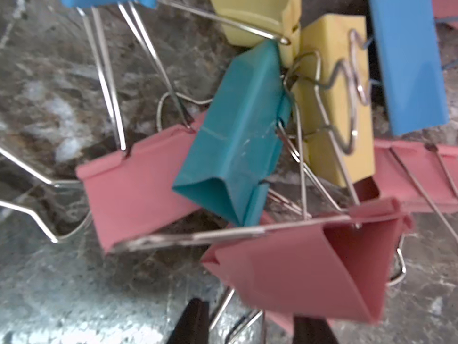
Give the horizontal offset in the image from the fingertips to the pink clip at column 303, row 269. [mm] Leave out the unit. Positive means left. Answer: -11
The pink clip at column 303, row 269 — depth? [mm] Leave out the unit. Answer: 65
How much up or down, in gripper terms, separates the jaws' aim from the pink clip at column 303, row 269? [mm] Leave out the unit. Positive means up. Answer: 36
